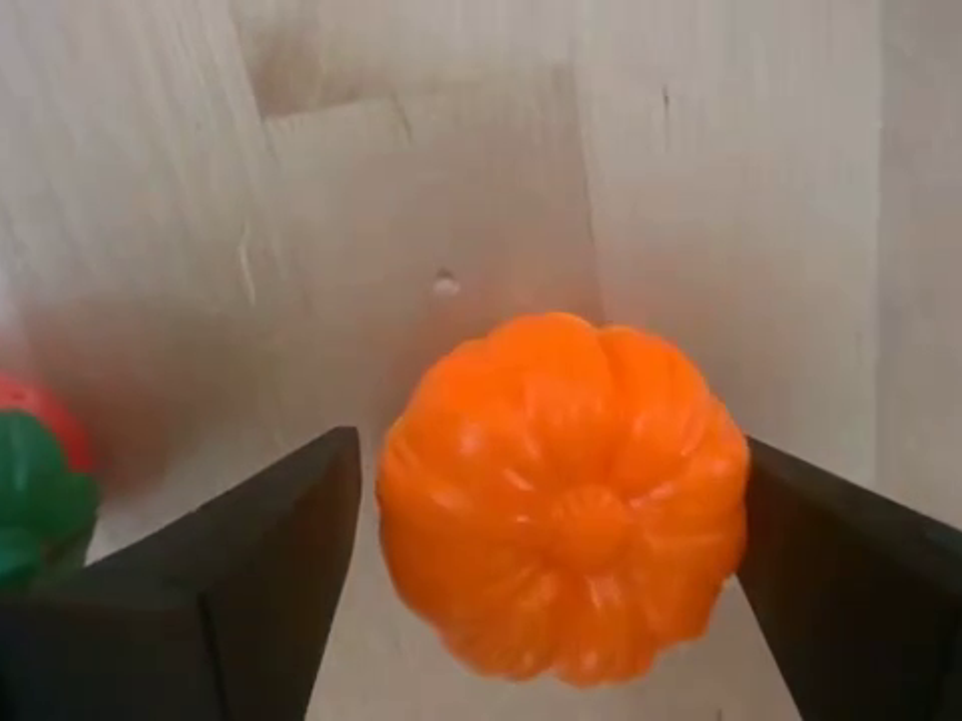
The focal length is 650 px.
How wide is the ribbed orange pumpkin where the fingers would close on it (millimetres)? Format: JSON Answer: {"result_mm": 51}
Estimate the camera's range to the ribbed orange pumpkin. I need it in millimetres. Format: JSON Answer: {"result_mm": 85}
